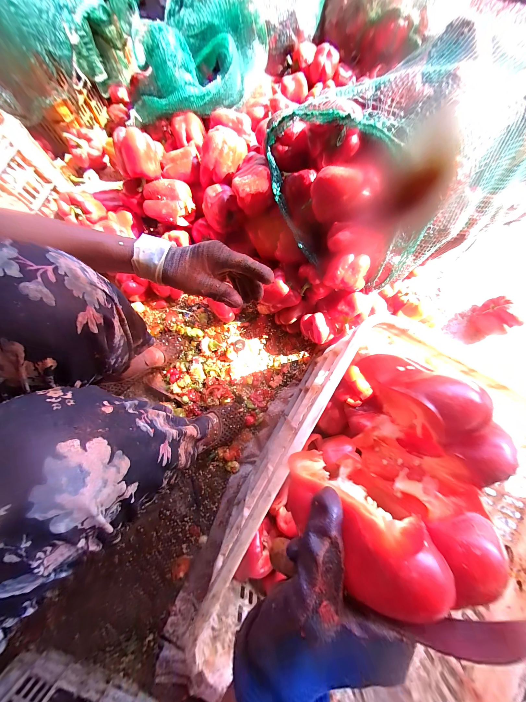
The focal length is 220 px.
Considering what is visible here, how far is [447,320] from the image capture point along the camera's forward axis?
2.136 ft

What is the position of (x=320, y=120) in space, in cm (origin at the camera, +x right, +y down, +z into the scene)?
(10.3, -41.3, 40.3)

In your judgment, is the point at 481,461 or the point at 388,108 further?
the point at 388,108

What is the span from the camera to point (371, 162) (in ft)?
1.468

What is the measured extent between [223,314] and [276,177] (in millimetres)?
315

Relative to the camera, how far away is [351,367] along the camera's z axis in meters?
0.404

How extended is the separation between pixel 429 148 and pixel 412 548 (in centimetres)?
50.3

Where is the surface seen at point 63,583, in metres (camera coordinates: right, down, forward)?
(-0.466, 0.544, 0.525)

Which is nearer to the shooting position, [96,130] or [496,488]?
[496,488]

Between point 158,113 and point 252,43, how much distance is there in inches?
13.98

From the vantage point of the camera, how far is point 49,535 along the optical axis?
11.3 cm

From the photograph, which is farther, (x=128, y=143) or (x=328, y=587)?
(x=128, y=143)

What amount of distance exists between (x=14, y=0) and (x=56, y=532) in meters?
0.947

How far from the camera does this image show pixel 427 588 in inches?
4.05

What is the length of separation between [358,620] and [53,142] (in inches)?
49.38

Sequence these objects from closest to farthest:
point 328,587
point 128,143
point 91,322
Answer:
point 328,587 → point 91,322 → point 128,143

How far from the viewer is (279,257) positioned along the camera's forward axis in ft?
1.824

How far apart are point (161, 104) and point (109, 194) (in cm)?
32.0

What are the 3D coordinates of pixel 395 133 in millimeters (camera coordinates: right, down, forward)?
(212, -346, 358)

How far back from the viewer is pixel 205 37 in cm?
67.1

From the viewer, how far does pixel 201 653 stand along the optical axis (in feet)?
0.894

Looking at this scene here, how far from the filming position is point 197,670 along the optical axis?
0.259m

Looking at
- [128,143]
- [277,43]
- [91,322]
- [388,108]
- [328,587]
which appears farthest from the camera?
[277,43]
